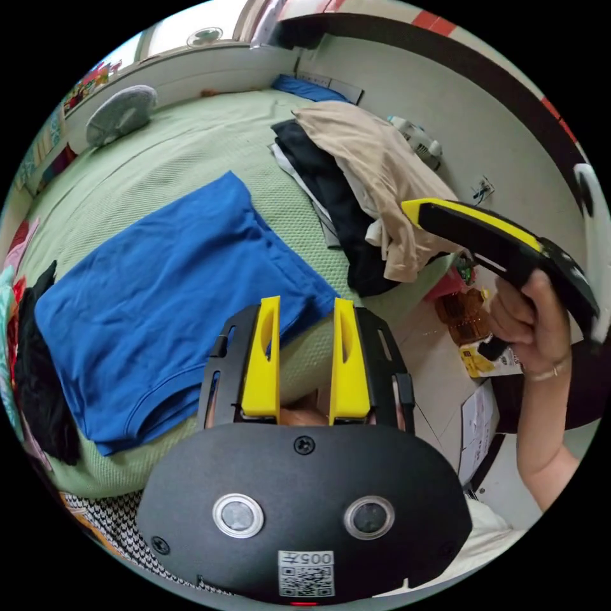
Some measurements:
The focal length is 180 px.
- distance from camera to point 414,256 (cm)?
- Roughly 23.5 cm from the viewpoint.
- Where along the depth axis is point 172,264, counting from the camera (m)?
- About 0.246 m.
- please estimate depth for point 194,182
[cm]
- Roughly 29.6 cm.
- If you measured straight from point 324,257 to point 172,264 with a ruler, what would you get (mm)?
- 268 mm or so.
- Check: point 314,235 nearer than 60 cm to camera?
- Yes
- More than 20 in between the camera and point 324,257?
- No
